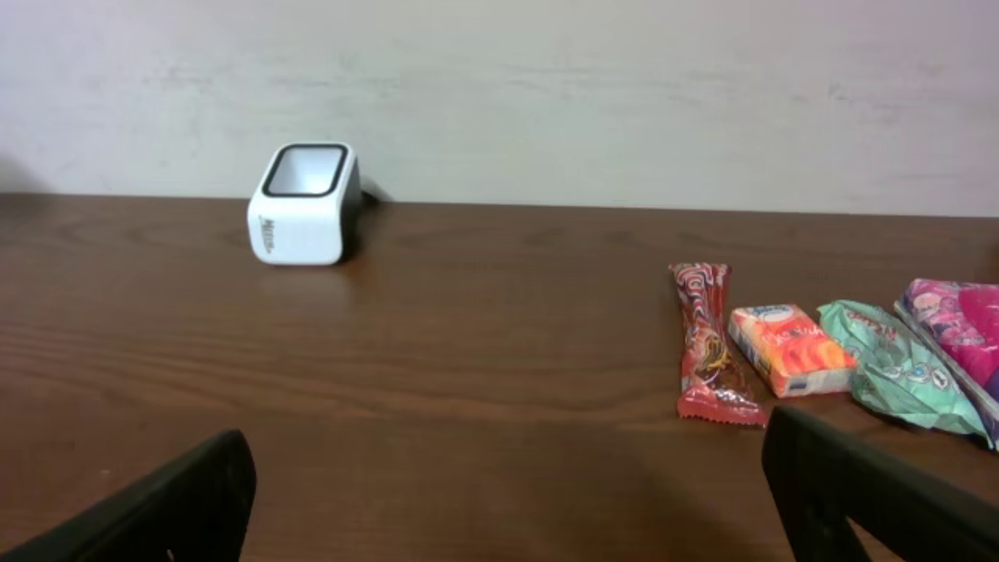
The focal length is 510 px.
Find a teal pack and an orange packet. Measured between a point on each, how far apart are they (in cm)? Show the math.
Teal pack: at (903, 384), depth: about 30.2 cm
Orange packet: at (803, 364), depth: about 32.9 cm
Offset in the image plane: about 4.5 cm
Depth offset = 32.9 - 30.2 = 2.7 cm
Total distance = sqrt(offset in the image plane^2 + depth offset^2) = sqrt(4.5^2 + 2.7^2) = 5.2 cm
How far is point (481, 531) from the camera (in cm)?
25.6
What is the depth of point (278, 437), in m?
0.307
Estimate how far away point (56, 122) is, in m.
0.605
